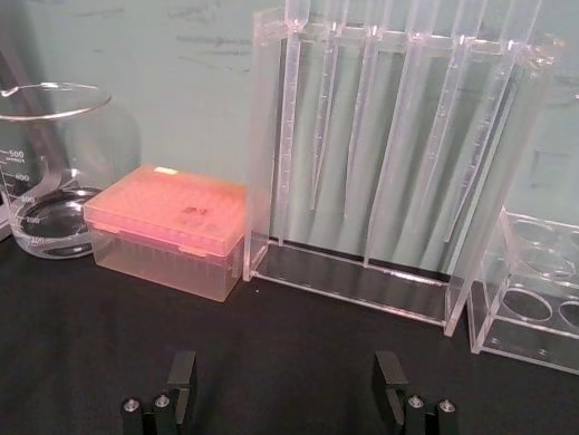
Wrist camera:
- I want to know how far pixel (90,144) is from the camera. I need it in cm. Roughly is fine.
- 31 cm
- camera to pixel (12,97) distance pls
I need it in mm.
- 331 mm
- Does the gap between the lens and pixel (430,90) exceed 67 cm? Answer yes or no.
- no
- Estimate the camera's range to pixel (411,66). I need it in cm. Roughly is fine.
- 28 cm
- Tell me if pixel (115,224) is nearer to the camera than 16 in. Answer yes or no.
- yes
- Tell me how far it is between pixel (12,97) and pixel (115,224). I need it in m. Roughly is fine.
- 0.14 m
